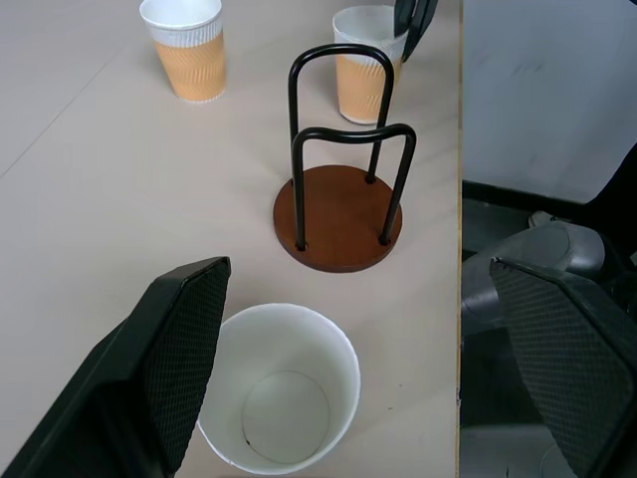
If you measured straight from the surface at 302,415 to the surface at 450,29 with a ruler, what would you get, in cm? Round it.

47 centimeters

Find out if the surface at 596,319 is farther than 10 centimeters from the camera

no

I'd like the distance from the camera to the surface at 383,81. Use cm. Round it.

34 centimeters

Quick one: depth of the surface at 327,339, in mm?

194 millimeters

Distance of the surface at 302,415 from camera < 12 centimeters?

no

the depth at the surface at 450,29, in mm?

480 millimeters

